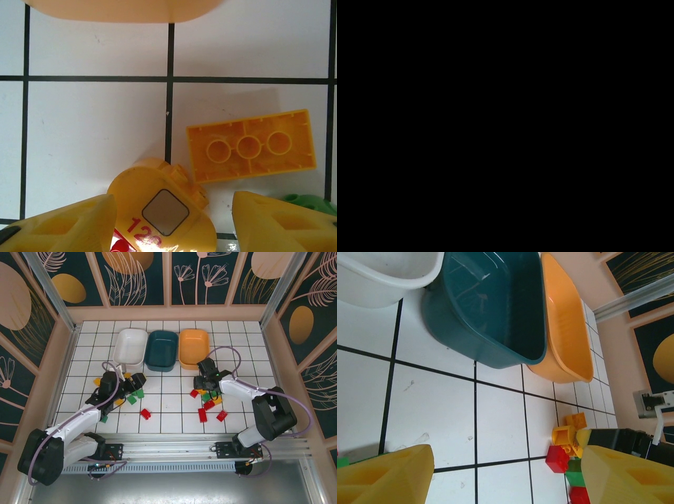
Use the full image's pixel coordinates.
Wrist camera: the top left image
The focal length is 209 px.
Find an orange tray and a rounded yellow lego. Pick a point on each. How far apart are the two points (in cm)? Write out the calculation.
Orange tray: at (121, 8), depth: about 11.0 cm
Rounded yellow lego: at (160, 210), depth: about 10.3 cm
Difference in the image plane: about 10.7 cm
Depth difference = 11.0 - 10.3 = 0.7 cm
Total distance = sqrt(difference in the image plane^2 + depth difference^2) = sqrt(10.7^2 + 0.7^2) = 10.7 cm
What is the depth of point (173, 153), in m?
0.134
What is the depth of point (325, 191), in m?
0.127
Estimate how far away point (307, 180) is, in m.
0.128
